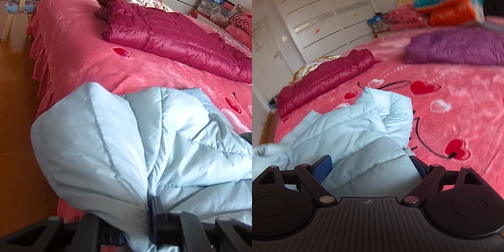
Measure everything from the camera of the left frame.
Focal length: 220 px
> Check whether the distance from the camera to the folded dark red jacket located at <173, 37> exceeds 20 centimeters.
Yes.
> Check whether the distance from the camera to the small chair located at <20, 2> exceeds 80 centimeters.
Yes.
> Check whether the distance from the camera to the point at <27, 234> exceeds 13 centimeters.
No.
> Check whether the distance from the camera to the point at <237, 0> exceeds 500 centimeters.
No.
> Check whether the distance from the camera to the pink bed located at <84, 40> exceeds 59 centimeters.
No.
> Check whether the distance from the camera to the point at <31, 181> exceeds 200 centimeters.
No.
